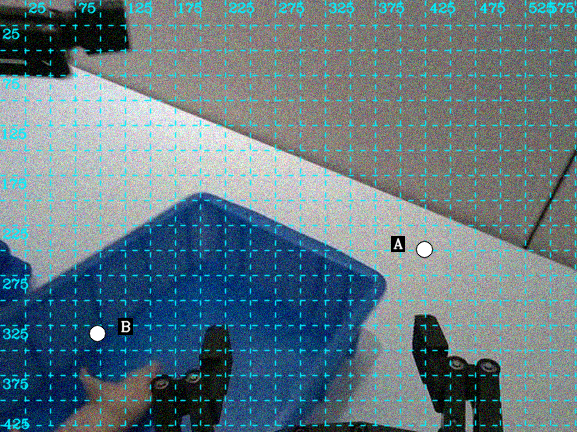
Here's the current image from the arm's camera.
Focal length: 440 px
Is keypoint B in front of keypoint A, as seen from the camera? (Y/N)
Y
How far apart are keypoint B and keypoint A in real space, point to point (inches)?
12.2 inches
